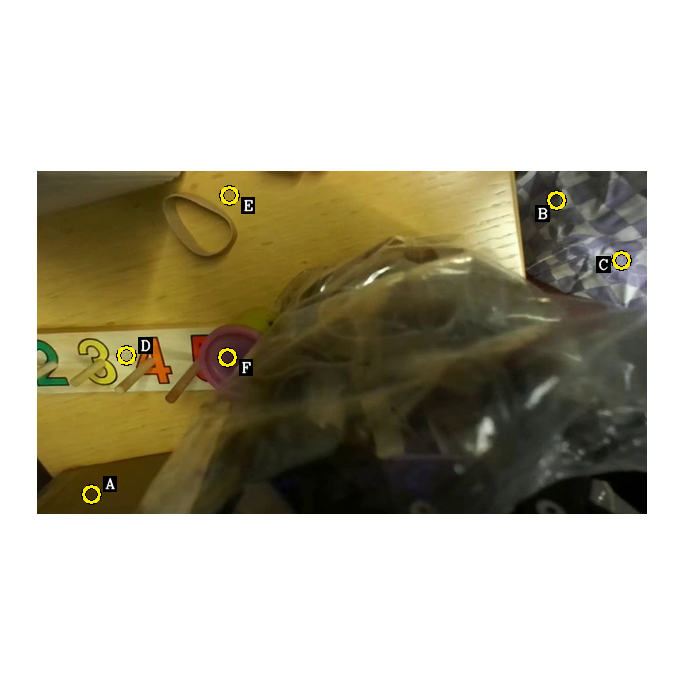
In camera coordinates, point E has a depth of 0.236 m.
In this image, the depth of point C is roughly 0.238 m.
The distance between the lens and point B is 0.251 m.
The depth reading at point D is 0.284 m.
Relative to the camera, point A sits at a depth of 0.289 m.
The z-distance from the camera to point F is 0.223 m.
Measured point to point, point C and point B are 0.060 m apart.
